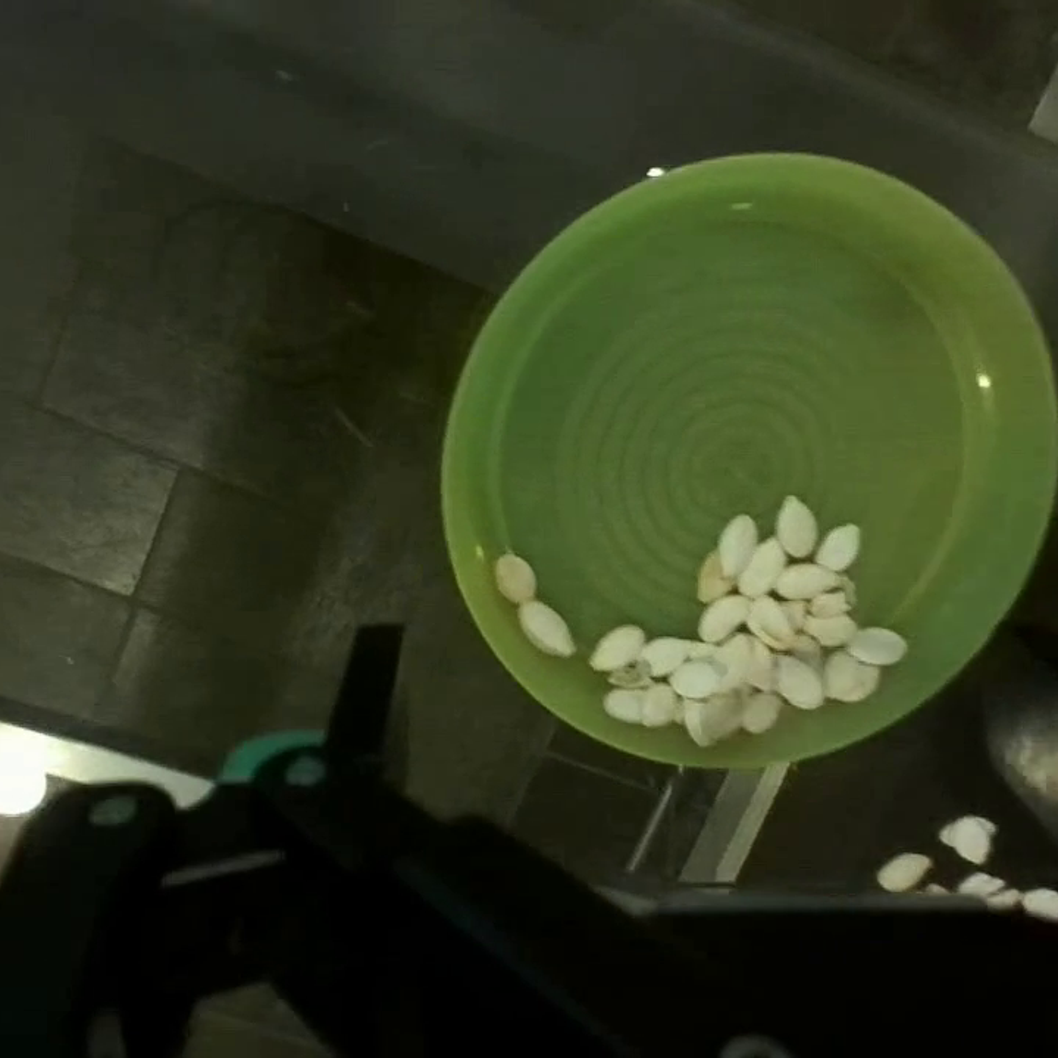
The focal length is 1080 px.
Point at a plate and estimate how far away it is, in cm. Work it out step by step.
Pixel: (714, 369)
Edges: (572, 727), (926, 196)
Size in pixels = √((926 − 572)² + (727 − 196)²) = 638 px
True size ≈ 18.9 cm
Distance = focal length × true size ÷ size in pixels = 1080 × 18.9 ÷ 638 = 32.0 cm
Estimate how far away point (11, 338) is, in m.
0.320
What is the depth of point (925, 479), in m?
0.345
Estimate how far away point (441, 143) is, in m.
0.311
